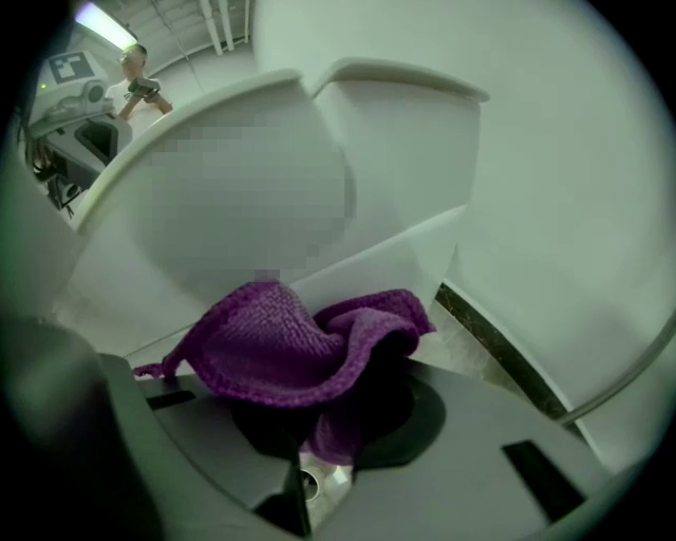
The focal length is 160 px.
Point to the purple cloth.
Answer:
(302, 348)

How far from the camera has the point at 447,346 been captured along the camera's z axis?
1.324 feet

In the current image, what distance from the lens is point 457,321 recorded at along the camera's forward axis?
43.6 centimetres

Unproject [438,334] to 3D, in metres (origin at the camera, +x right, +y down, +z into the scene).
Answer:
(0.306, 0.202, 0.433)

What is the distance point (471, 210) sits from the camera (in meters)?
0.288

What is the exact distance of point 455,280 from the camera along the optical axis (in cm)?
40.6

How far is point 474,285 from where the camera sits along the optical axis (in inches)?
13.69

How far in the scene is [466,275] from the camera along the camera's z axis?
1.194 ft

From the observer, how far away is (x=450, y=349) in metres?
0.395

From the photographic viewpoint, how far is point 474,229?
0.300m
